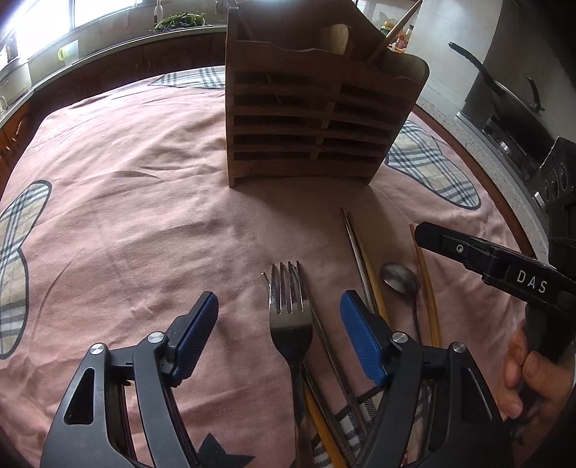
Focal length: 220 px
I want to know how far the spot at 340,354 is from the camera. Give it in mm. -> About 117 mm from the camera.
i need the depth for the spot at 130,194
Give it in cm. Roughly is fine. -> Roughly 16 cm from the viewpoint.
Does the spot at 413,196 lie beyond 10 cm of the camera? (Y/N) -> Y
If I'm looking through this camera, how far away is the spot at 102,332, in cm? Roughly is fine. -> Around 10 cm.
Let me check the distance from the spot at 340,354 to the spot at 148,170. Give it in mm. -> About 212 mm, straight-line.
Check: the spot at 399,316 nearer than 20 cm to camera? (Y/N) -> Y
